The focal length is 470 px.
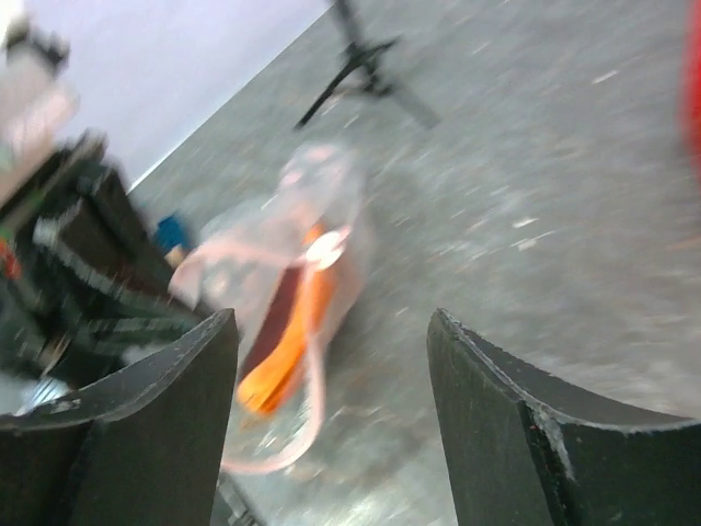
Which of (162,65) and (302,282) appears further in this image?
(162,65)

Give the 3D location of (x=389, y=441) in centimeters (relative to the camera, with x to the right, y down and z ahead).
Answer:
(3.1, 14.4, 38.3)

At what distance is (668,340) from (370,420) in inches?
9.26

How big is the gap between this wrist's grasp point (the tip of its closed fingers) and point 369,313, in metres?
0.302

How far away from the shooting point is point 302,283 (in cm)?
26.6

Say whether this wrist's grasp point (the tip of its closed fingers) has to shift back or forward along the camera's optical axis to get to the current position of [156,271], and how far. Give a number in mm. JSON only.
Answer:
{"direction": "forward", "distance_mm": 90}

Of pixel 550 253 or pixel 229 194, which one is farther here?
pixel 229 194

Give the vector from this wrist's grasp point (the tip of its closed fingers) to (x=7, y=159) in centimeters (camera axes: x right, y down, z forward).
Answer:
(-11.4, -5.3, 1.1)

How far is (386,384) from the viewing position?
0.408 m

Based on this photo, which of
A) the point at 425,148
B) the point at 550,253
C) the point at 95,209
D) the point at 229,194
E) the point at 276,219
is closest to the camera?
the point at 95,209

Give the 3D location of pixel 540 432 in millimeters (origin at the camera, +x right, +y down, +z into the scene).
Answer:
(27, 24, 68)

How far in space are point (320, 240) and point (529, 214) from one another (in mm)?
267

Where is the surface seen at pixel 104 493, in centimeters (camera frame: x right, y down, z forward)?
(-3.3, 3.1, 6.3)

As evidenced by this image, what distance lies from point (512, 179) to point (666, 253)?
0.150m

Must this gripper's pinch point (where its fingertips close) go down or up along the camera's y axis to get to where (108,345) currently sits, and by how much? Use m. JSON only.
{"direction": "down", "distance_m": 0.029}

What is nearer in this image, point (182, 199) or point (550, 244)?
point (550, 244)

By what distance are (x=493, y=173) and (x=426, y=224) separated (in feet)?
0.283

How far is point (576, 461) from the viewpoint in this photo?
5.8 cm

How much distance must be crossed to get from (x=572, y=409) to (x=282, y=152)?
0.579 meters

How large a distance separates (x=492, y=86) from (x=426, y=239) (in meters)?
0.219

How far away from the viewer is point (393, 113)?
1.919 ft

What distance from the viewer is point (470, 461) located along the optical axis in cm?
10.2

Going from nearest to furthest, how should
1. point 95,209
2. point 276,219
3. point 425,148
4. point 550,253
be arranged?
point 95,209, point 276,219, point 550,253, point 425,148

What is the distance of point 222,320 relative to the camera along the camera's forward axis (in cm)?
13.0

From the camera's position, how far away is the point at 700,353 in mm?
344

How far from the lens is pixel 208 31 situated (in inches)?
28.91

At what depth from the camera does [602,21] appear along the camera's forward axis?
21.60 inches
